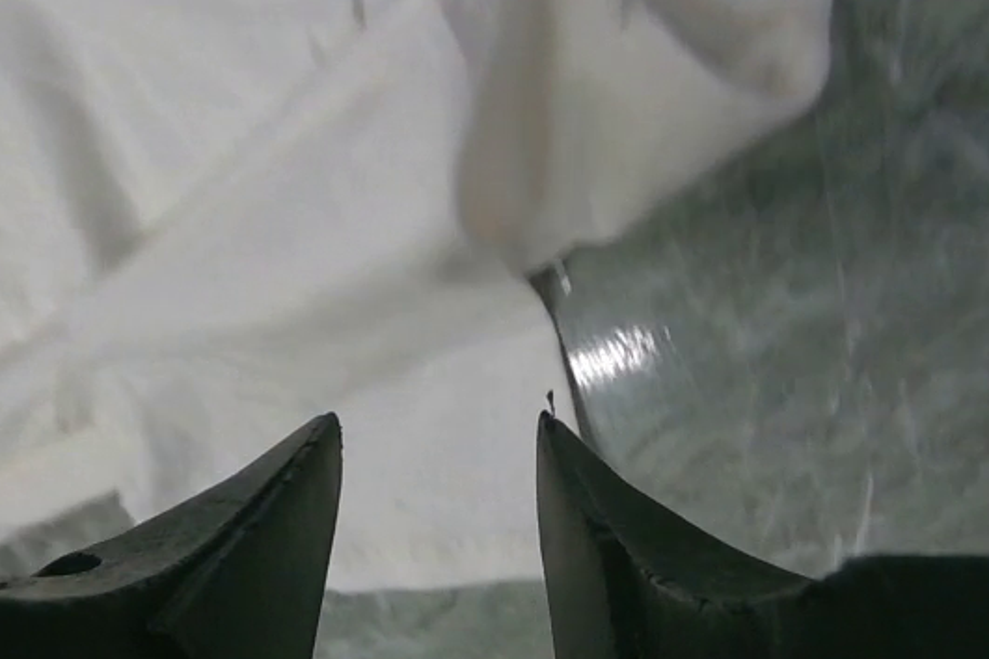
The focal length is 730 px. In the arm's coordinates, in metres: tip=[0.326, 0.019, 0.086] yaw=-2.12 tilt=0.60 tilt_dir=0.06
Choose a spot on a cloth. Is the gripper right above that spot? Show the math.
Cloth: at (216, 172)
Spot straight below the gripper: (537, 318)
Gap right in the image ≈ -0.105 m
Gap up in the image ≈ 0.037 m
Image right, in the arm's axes = (cos(yaw), sin(yaw)) = (cos(-2.12), sin(-2.12)) = (-0.522, -0.853)
Image up, in the arm's axes = (-sin(yaw), cos(yaw)) = (0.853, -0.522)
Move = gap right × image right + gap up × image up = -0.105 × (-0.522, -0.853) + 0.037 × (0.853, -0.522) = (0.086, 0.070) m
Goal = tip + move = (0.326, 0.019) + (0.086, 0.070) = (0.412, 0.089) m
Distance to move = √(0.086² + 0.070²) = 0.111 m
Lined up (within 0.02 m)? 0.111 ≥ 0.02, so no
